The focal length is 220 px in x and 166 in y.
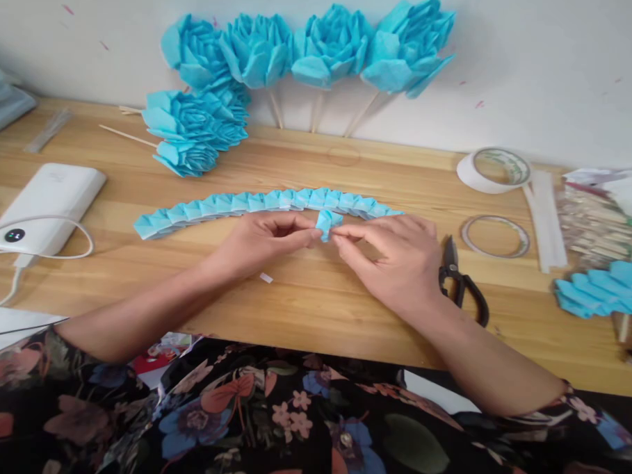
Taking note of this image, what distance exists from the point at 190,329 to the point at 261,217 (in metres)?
0.185

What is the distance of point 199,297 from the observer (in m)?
0.188

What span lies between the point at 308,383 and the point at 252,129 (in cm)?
42.7

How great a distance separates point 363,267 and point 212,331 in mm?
188

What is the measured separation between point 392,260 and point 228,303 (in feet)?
0.616

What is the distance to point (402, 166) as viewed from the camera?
0.342 meters

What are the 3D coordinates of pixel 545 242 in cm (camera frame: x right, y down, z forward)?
(30.2, 0.9, 33.0)

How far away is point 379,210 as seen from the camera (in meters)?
0.297

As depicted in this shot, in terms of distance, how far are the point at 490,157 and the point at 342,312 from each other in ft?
1.247

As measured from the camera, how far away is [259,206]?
0.272 m

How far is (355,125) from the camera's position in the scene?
32.4 centimetres

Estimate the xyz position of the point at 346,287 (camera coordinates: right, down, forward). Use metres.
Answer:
(0.036, 0.081, 0.272)

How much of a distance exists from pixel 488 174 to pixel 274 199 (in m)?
0.330

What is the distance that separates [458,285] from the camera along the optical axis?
0.945ft

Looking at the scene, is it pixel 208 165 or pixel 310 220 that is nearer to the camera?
pixel 310 220

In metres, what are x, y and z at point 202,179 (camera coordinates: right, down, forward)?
(-0.160, -0.107, 0.288)

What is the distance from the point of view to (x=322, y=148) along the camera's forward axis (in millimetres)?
335

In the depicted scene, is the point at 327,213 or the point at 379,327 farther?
the point at 379,327

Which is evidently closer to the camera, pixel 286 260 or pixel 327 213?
pixel 327 213

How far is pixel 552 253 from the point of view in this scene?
324 millimetres

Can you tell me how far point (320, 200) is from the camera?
0.290m
